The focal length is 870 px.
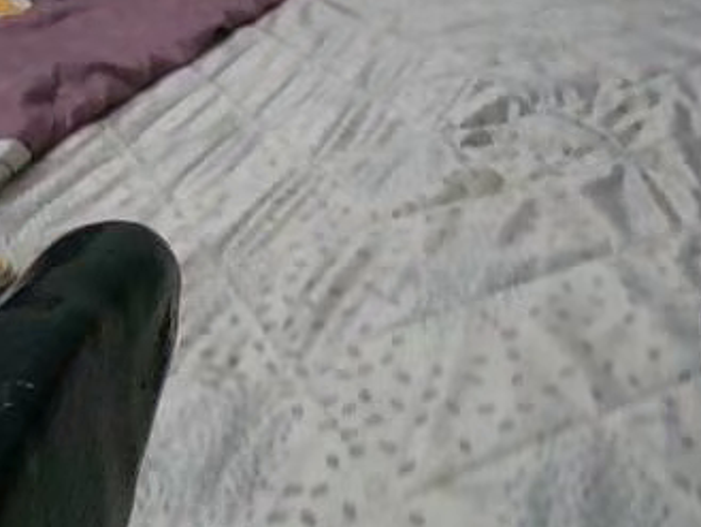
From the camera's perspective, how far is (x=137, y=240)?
0.315 ft

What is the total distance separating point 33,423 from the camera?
6.4cm

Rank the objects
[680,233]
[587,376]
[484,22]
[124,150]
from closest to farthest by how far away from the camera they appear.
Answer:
[587,376] < [680,233] < [124,150] < [484,22]

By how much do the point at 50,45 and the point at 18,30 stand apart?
67 mm

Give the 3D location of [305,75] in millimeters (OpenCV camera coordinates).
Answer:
(-37, -155, 716)

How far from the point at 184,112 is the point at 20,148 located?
130 millimetres

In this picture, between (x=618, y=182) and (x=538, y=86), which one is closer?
(x=618, y=182)

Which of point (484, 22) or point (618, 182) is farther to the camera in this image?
point (484, 22)

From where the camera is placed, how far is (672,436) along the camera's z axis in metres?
0.348

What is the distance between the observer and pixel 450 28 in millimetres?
790

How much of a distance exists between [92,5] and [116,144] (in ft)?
0.906

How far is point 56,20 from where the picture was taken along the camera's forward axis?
813mm

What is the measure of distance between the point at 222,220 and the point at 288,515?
232 millimetres

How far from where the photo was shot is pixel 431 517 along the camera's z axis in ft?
1.066

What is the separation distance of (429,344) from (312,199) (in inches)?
6.35

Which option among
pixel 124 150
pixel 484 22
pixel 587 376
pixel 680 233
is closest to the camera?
pixel 587 376

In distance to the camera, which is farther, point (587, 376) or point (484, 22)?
point (484, 22)

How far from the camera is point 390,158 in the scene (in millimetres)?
575

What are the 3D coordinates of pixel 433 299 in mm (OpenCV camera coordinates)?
(42, 19, 440)

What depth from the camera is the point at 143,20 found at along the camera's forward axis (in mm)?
797

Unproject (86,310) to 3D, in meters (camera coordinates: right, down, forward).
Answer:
(-0.023, 0.004, 0.077)

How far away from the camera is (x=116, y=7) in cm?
82.9

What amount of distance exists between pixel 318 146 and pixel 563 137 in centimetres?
17.0
